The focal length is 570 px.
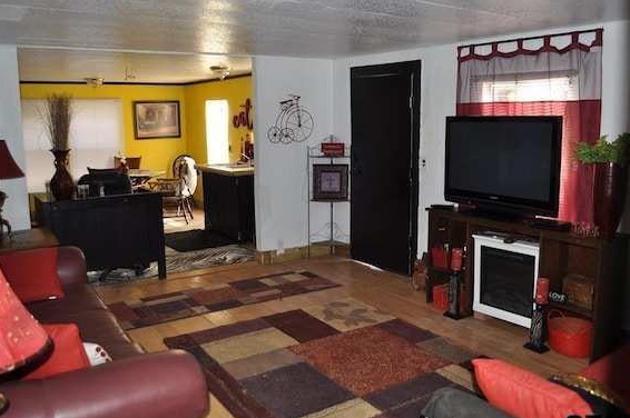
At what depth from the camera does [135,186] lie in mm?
8816

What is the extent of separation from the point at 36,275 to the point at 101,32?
1.84 metres

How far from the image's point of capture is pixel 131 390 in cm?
183

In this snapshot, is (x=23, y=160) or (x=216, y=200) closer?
(x=23, y=160)

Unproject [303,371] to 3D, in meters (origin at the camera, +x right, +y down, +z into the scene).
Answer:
(-0.07, 0.98, 3.45)

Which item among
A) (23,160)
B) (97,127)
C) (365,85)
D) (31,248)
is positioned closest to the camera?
(31,248)

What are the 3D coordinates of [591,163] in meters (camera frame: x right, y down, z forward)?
(1.77, -0.29, 3.64)

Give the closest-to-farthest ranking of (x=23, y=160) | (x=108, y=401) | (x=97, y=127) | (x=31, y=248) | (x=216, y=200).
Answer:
(x=108, y=401) → (x=31, y=248) → (x=23, y=160) → (x=216, y=200) → (x=97, y=127)

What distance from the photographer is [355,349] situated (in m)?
3.76

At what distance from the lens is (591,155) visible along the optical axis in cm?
349

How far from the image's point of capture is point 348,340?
3915 millimetres

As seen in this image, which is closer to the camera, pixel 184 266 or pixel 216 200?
pixel 184 266

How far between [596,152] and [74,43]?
4.10 m

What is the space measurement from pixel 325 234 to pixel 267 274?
3.48ft

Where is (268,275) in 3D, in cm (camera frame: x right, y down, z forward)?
(-46, 65, 565)

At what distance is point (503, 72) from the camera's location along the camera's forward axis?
14.4ft

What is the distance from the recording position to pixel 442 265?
15.2 feet

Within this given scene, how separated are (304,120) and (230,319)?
102 inches

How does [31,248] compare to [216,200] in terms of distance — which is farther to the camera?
[216,200]

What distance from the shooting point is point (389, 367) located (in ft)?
11.5

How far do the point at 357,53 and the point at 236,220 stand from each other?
2564 millimetres

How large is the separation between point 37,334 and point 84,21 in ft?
9.52

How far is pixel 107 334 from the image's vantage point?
289 cm
